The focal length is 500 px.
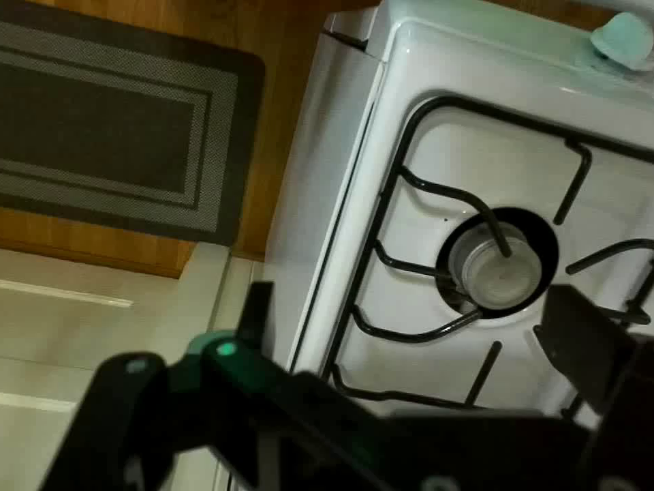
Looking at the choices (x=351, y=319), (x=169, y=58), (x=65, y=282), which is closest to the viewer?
(x=351, y=319)

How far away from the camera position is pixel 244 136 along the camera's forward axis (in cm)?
124.5

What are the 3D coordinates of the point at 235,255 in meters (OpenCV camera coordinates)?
(-0.252, 0.027, 1.367)

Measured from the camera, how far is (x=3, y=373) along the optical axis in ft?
3.060

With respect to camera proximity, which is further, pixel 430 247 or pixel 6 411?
pixel 6 411

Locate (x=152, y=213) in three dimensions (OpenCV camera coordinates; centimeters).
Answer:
(-46.1, -8.5, 130.4)

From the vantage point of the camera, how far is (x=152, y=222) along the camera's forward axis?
1.317 meters

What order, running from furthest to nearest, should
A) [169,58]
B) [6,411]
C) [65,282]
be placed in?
[65,282]
[169,58]
[6,411]

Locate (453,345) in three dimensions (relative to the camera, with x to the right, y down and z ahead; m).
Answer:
(0.109, 0.086, 0.435)

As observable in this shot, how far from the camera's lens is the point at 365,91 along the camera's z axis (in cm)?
36.1

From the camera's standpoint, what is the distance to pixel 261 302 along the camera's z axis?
138mm

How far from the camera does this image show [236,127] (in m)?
1.234

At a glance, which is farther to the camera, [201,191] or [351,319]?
[201,191]

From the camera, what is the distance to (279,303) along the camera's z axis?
20.29 inches

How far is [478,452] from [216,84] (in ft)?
3.981

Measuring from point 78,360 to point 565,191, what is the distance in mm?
983

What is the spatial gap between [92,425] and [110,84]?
1.251 metres

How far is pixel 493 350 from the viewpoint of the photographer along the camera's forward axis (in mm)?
435

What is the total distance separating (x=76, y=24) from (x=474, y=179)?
1.101m

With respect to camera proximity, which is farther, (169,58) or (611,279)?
(169,58)

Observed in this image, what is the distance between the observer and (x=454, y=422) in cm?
9.5

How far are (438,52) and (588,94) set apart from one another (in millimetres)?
109

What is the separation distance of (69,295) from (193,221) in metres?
0.354
